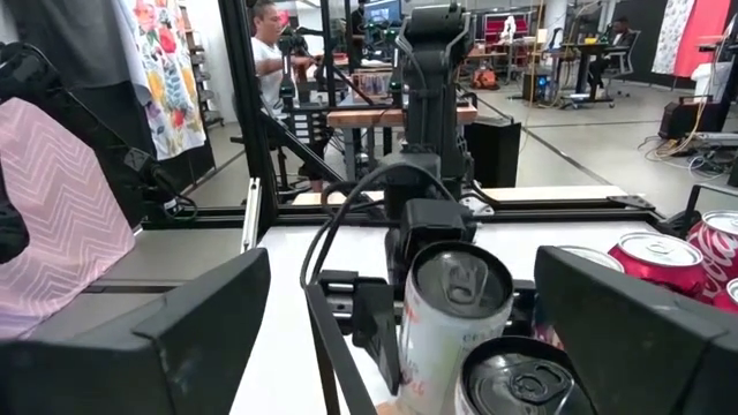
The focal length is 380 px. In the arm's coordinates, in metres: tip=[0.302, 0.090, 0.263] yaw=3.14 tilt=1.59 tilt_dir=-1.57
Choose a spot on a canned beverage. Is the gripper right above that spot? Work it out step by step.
Canned beverage: at (459, 278)
Spot straight below the gripper: below the image
Offset right in the image: about 0.036 m
Offset up in the image: about 0.085 m
Image right, in the arm's axes = (cos(yaw), sin(yaw)) = (cos(3.14), sin(3.14)) = (-1.000, 0.002)
Image up, in the arm's axes = (-sin(yaw), cos(yaw)) = (-0.002, -1.000)
Move = offset right * image right + offset up * image up = 0.036 * (-1.000, 0.002) + 0.085 * (-0.002, -1.000) = (-0.036, -0.085) m
New position = tip + move = (0.302, 0.090) + (-0.036, -0.085) = (0.266, 0.005) m
Length of the move = sqrt((-0.036)^2 + (-0.085)^2) = 0.092 m
Lined up (within 0.02 m)? 0.092 >= 0.02, so no
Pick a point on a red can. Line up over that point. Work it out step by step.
Red can: at (660, 258)
Spot straight below the gripper: below the image
Offset right in the image: about 0.205 m
Offset up in the image: about 0.157 m
Image right, in the arm's axes = (cos(yaw), sin(yaw)) = (cos(3.14), sin(3.14)) = (-1.000, 0.002)
Image up, in the arm's axes = (-sin(yaw), cos(yaw)) = (-0.002, -1.000)
Move = offset right * image right + offset up * image up = 0.205 * (-1.000, 0.002) + 0.157 * (-0.002, -1.000) = (-0.205, -0.157) m
New position = tip + move = (0.302, 0.090) + (-0.205, -0.157) = (0.097, -0.067) m
Length of the move = sqrt((-0.205)^2 + (-0.157)^2) = 0.258 m
Lined up to begin with (within 0.02 m)? 0.258 >= 0.02, so no
